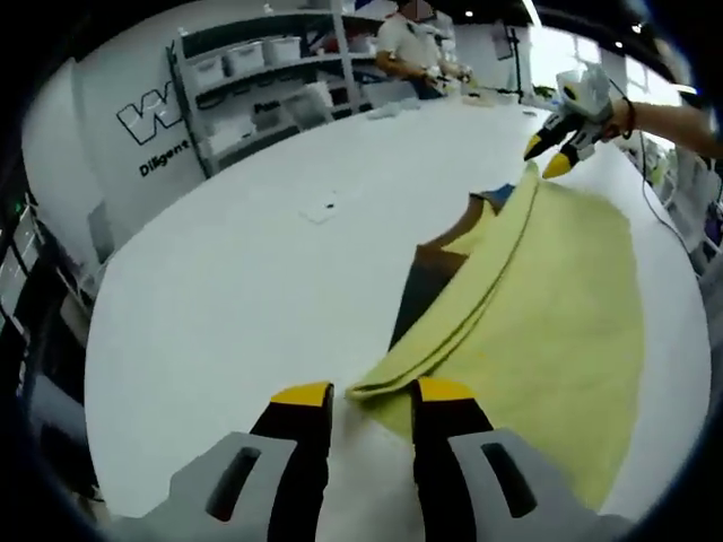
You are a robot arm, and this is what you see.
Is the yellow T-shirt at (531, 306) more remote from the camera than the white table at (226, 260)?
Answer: nope
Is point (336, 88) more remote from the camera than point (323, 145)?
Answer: yep
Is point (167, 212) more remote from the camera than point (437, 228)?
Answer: yep
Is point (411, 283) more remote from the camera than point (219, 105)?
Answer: nope
